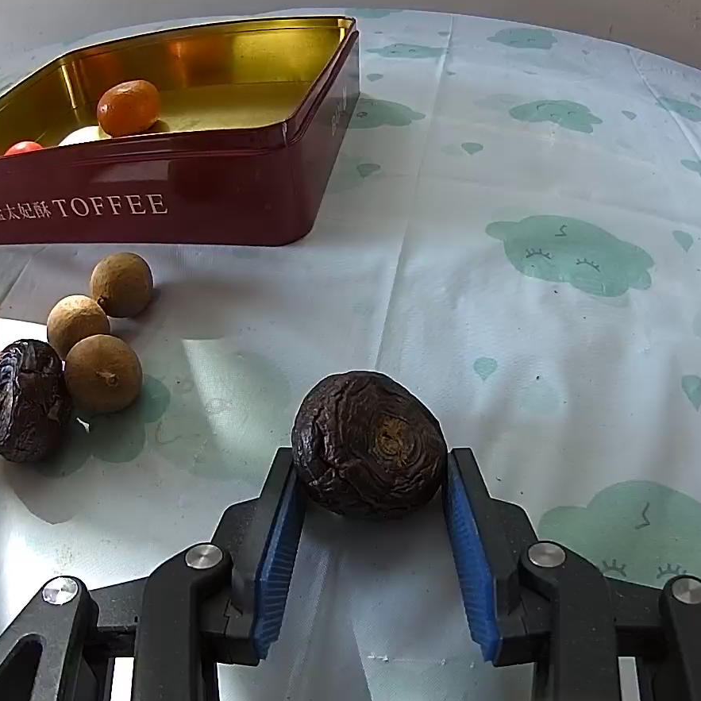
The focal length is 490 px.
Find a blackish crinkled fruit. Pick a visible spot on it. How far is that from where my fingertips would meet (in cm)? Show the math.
Where the fingertips would meet: pixel (379, 474), depth ≈ 12.9 cm
Blackish crinkled fruit: pixel (370, 451), depth ≈ 10.6 cm
Ahead = object depth - fingertip depth = 10.6 - 12.9 = -2.3 cm
Right of the fingertips ≈ -0.2 cm
Down from the fingertips ≈ -1.2 cm
Total distance = √(ahead² + right² + down²) = √((-2.3)² + (-0.2)² + (-1.2)²) = 2.6 cm
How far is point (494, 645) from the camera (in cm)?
6.4
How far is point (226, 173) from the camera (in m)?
0.163
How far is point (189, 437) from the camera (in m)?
0.135
